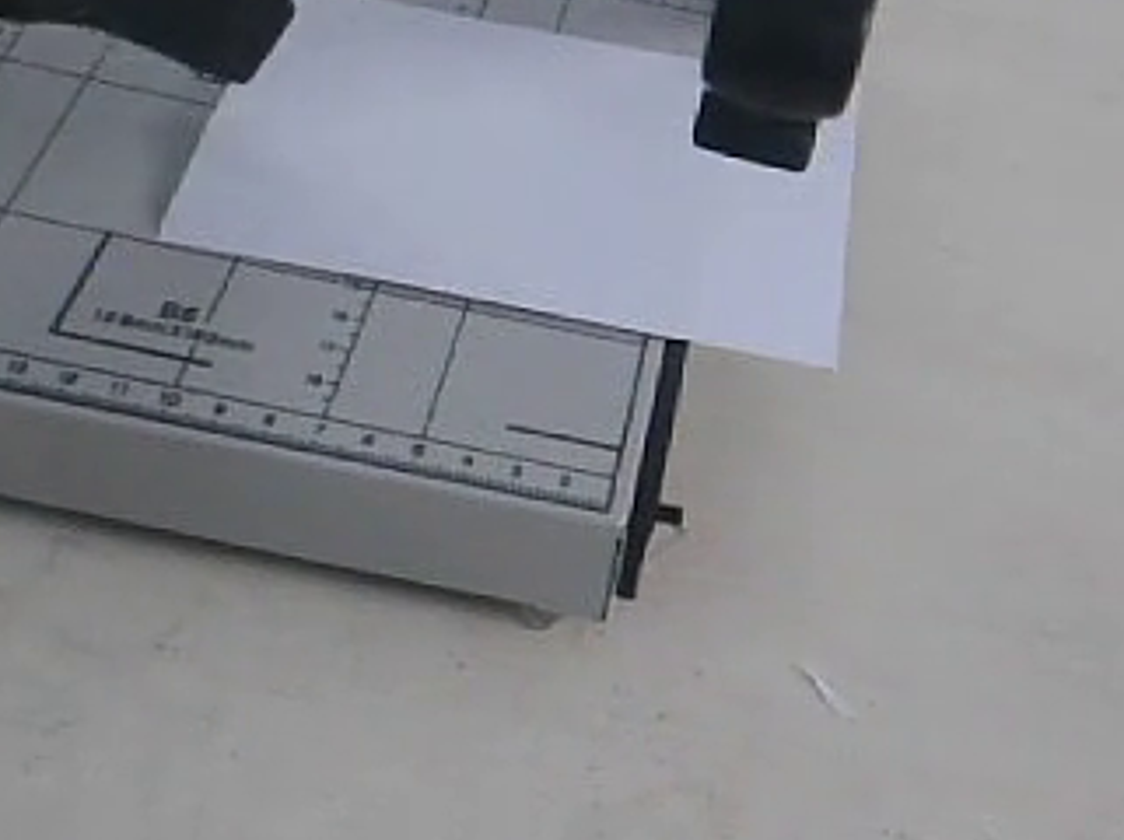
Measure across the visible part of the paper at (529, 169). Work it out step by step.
Actual span ≈ 15.0 cm
Edge pixels: (220, 109), (845, 230)
Span in pixels = √((845 − 220)² + (230 − 109)²) = 637 px
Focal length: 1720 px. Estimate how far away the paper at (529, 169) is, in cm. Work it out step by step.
Depth = focal length × actual span / span in pixels = 1720 × 15.0 / 637 = 40.5 cm
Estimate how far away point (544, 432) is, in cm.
35.5
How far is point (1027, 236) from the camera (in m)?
0.486
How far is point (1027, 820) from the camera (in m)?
0.356
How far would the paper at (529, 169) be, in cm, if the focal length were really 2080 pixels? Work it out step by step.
Depth = focal length × actual span / span in pixels = 2080 × 15.0 / 637 = 49.0 cm
